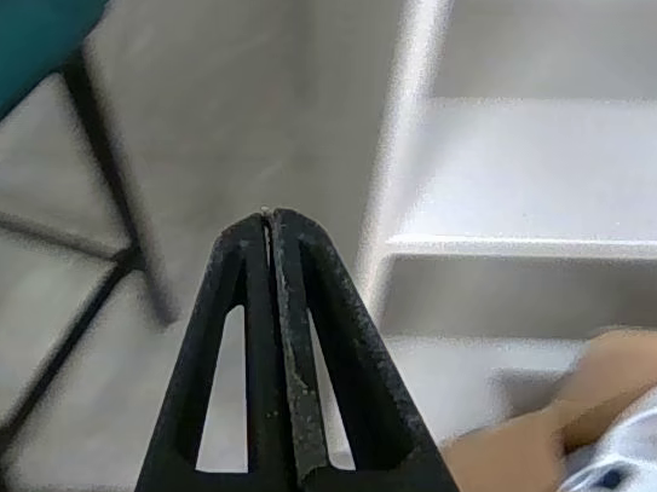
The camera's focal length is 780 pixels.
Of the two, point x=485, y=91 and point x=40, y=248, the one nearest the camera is point x=485, y=91.
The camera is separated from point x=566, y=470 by 80.4 centimetres.
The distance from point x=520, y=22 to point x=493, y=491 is 46.6 centimetres.
